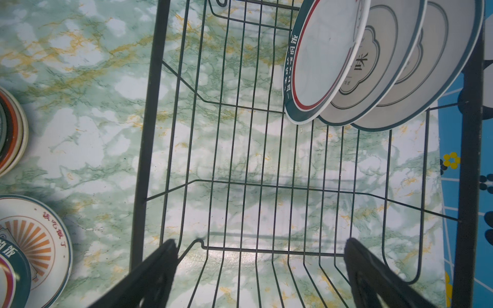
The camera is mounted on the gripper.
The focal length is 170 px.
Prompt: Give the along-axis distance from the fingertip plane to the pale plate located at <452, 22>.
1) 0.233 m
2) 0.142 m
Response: 2

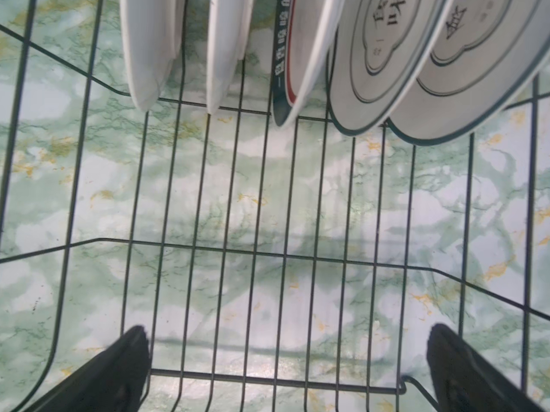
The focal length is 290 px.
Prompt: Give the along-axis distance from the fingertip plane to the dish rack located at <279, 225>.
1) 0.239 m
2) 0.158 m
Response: 2

